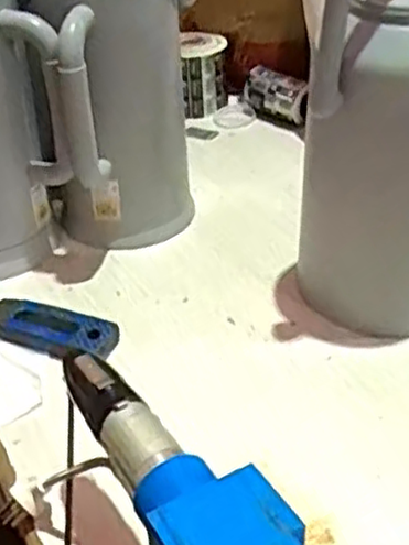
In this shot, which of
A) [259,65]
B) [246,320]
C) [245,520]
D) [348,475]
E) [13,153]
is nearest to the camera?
[245,520]

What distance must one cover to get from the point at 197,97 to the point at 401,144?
1.821 ft

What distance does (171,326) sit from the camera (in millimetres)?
818

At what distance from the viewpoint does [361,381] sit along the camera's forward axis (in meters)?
0.75

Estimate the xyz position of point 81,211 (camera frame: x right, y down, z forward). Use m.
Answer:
(-0.142, -0.070, 0.890)

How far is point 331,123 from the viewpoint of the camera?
0.67 m

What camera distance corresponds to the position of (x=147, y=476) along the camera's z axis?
46.3 cm

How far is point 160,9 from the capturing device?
2.633ft

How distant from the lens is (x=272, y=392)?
735 mm

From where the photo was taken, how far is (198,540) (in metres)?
0.41

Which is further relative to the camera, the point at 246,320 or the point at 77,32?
the point at 246,320

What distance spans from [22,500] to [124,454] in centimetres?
17.1

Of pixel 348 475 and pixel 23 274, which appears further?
pixel 23 274

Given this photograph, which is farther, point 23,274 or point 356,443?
point 23,274

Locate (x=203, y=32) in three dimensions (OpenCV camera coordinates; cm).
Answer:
(-0.2, -36.6, 119.0)

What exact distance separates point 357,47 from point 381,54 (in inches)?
0.80

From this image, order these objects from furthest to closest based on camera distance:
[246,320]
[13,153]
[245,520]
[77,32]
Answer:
[13,153]
[246,320]
[77,32]
[245,520]

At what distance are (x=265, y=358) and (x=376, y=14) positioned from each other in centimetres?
33.5

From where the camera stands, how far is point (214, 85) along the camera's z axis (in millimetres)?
1189

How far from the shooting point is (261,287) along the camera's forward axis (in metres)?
0.86

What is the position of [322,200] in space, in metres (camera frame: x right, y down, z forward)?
(0.111, -0.068, 0.743)

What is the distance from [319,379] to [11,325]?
31.3cm

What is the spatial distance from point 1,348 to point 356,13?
46.2 cm
